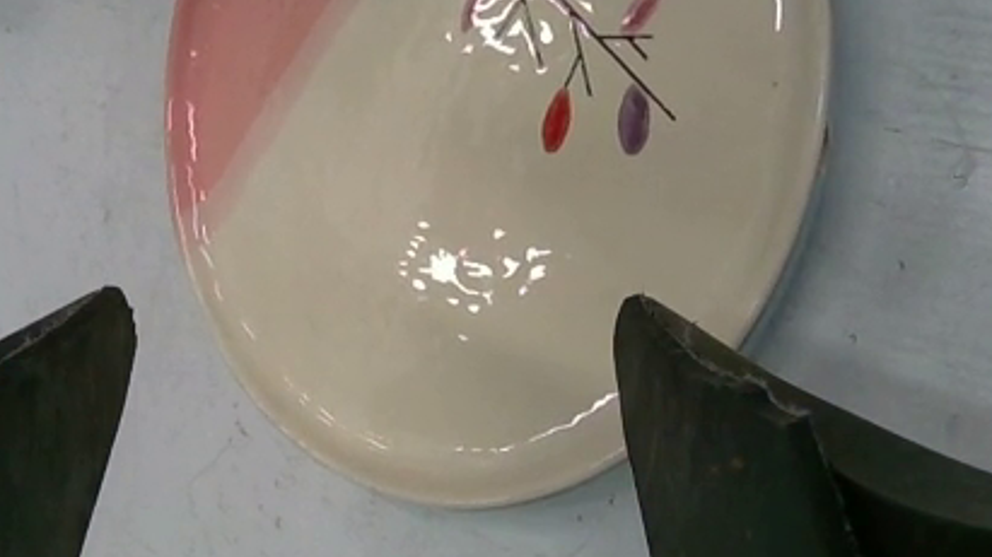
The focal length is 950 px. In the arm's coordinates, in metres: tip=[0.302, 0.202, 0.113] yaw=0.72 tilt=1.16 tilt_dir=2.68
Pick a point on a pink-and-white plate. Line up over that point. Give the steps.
Pink-and-white plate: at (498, 54)
Going straight down, the gripper lands at: (656, 324)
Gap right in the picture ~ -0.028 m
Gap up in the picture ~ 0.066 m
Picture right, in the arm's axes = (cos(yaw), sin(yaw)) = (cos(0.72), sin(0.72)) = (0.752, 0.659)
Picture up, in the arm's axes = (-sin(yaw), cos(yaw)) = (-0.659, 0.752)
Move = gap right * picture right + gap up * picture up = -0.028 * (0.752, 0.659) + 0.066 * (-0.659, 0.752) = (-0.065, 0.031) m
New position = tip + move = (0.302, 0.202) + (-0.065, 0.031) = (0.237, 0.233) m
Distance to move = sqrt((-0.065)**2 + 0.031**2) = 0.072 m
Lined up before the move (within 0.02 m)? 0.072 >= 0.02, so no
